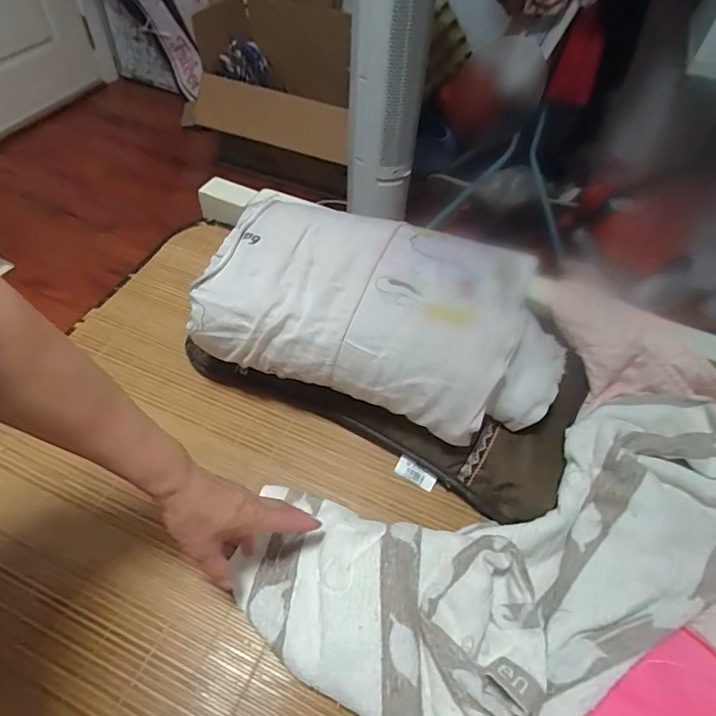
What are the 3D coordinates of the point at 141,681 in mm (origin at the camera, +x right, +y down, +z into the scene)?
(-207, 309, 457)

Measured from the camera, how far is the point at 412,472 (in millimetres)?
594

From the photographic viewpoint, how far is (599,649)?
0.445 m

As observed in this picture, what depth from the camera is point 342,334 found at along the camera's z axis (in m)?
0.530

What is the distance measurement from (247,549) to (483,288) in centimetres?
39.0

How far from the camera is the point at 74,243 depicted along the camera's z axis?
135.7 centimetres

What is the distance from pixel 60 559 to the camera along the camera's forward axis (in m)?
0.521

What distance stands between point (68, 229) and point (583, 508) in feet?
4.836

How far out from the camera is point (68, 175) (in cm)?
156.2

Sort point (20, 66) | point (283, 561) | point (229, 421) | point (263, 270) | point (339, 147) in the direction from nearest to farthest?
point (283, 561) < point (263, 270) < point (229, 421) < point (339, 147) < point (20, 66)

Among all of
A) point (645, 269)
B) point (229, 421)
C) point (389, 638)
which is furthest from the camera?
point (645, 269)

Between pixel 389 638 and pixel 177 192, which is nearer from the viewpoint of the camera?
pixel 389 638

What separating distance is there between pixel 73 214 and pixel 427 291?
1324 millimetres

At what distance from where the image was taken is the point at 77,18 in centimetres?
165.2

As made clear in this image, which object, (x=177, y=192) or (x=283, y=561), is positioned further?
(x=177, y=192)

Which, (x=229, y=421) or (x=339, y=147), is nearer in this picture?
(x=229, y=421)

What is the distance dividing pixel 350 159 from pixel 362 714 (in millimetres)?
1207

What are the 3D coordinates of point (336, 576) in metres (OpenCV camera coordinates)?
(-0.021, 0.218, 0.479)

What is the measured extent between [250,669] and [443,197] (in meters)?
1.419

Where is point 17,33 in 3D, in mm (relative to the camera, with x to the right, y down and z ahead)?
(-1134, -1079, 1593)

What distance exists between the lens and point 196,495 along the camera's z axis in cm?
40.5

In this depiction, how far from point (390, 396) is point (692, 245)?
1.276 metres

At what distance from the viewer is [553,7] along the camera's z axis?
3.261ft
